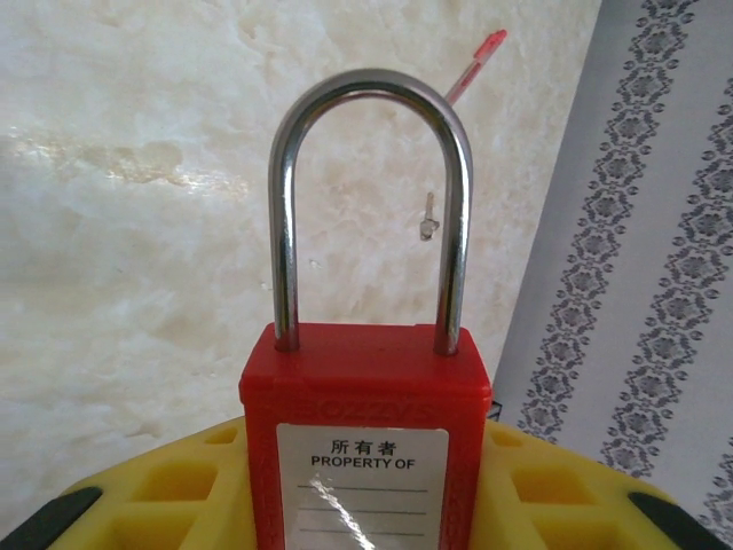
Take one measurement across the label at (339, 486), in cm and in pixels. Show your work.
Physical span ~ 2.7 cm
Edge pixels: (281, 486), (443, 486)
Span in the image = 443 - 281 = 162 px
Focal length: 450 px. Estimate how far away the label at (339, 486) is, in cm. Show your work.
Depth = focal length * physical span / span in the image = 450 * 2.7 / 162 = 7.5 cm
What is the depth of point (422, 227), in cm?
49.1
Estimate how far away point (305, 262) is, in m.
0.39
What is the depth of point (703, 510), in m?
0.61
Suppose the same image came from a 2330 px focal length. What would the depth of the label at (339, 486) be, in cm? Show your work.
Depth = focal length * physical span / span in the image = 2330 * 2.7 / 162 = 38.8 cm
